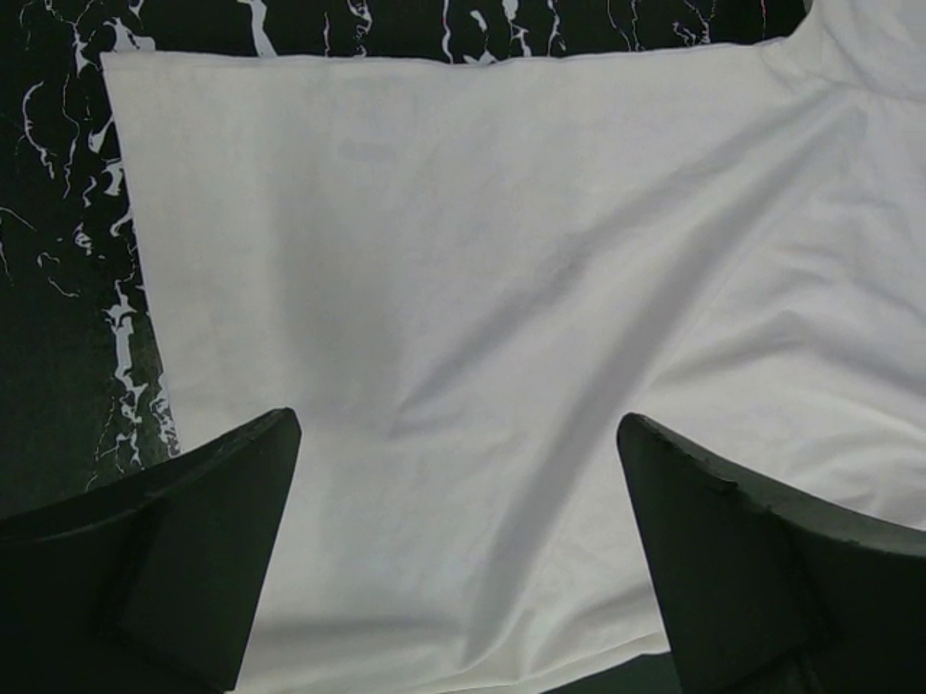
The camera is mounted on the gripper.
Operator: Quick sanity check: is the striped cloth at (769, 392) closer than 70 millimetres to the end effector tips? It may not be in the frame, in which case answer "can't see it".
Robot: can't see it
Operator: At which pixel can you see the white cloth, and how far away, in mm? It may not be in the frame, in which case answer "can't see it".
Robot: (492, 318), 305 millimetres
